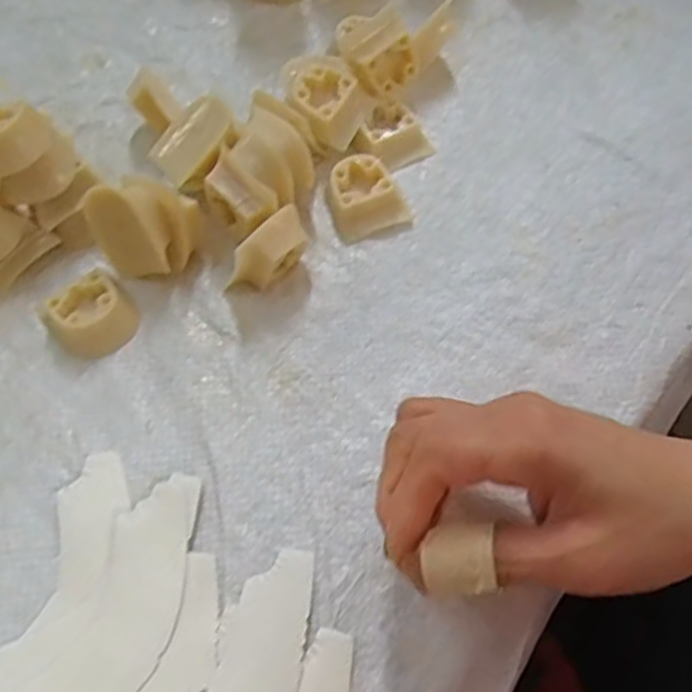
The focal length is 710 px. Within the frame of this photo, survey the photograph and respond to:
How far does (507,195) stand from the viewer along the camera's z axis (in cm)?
38.2

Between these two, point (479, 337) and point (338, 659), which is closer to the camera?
point (338, 659)

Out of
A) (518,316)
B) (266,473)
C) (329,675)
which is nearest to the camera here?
(329,675)

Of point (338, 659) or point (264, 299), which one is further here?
point (264, 299)

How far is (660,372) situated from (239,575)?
210mm

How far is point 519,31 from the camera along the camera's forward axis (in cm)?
44.5

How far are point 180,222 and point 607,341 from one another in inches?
8.37

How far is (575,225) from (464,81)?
0.12 m

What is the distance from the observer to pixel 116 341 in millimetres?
342

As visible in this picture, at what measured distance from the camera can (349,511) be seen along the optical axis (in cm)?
30.0

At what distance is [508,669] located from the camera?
281 mm

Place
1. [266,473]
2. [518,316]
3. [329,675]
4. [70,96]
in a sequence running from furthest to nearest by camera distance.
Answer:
1. [70,96]
2. [518,316]
3. [266,473]
4. [329,675]

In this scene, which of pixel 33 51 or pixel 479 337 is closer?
pixel 479 337

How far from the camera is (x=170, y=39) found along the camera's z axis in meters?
0.45

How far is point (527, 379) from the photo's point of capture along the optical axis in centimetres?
32.6

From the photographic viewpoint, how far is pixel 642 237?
0.36 meters

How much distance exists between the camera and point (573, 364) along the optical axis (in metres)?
0.33

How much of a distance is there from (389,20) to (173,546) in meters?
0.29

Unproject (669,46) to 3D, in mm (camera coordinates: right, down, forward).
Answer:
(199, -184, 429)

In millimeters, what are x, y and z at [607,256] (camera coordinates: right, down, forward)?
(133, -45, 357)

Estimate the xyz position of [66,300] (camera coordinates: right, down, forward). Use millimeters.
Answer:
(-132, -21, 342)

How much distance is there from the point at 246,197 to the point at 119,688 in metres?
0.21

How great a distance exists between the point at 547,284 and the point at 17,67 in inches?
13.66
